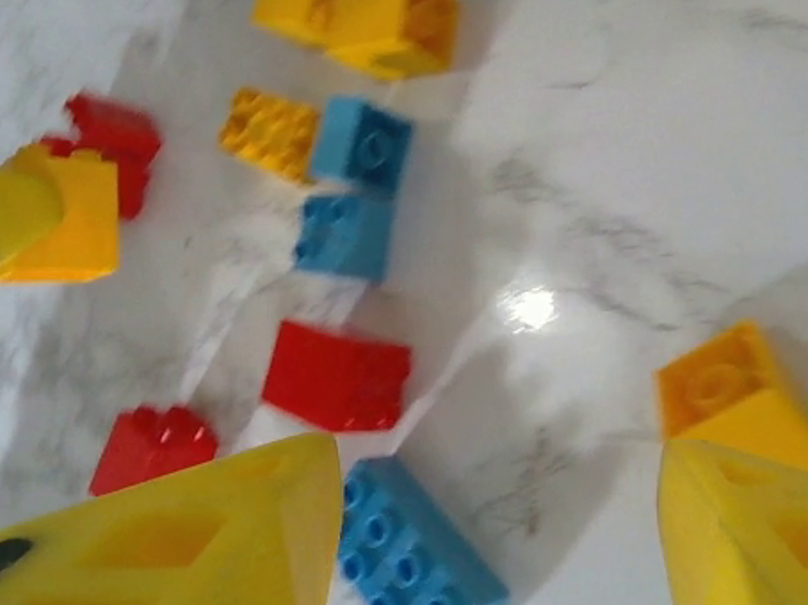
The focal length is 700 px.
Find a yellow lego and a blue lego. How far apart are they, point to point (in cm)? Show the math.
Yellow lego: pixel (739, 397), depth: about 16.6 cm
Blue lego: pixel (408, 548), depth: about 21.7 cm
Offset across the image: about 10.5 cm
Depth offset = 21.7 - 16.6 = 5.1 cm
Straight-line distance = sqrt(offset across the image^2 + depth offset^2) = sqrt(10.5^2 + 5.1^2) = 11.7 cm
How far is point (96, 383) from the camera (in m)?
0.368
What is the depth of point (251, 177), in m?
0.334
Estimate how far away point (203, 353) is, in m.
0.325
